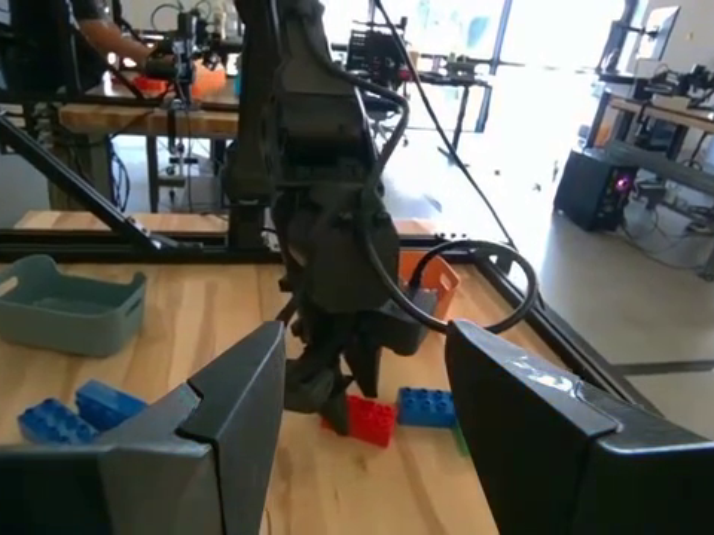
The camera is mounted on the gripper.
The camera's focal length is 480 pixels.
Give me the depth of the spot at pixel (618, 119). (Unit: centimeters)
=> approx. 350.7 centimetres
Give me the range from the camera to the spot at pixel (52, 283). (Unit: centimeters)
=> approx. 54.0 centimetres
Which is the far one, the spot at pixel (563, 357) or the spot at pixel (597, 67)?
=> the spot at pixel (597, 67)
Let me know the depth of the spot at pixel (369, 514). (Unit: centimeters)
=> approx. 37.4 centimetres
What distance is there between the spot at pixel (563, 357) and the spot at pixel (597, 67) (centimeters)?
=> approx. 386.3 centimetres
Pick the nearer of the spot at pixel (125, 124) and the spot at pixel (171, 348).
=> the spot at pixel (171, 348)
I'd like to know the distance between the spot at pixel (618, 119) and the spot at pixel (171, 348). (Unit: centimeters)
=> approx. 380.1 centimetres
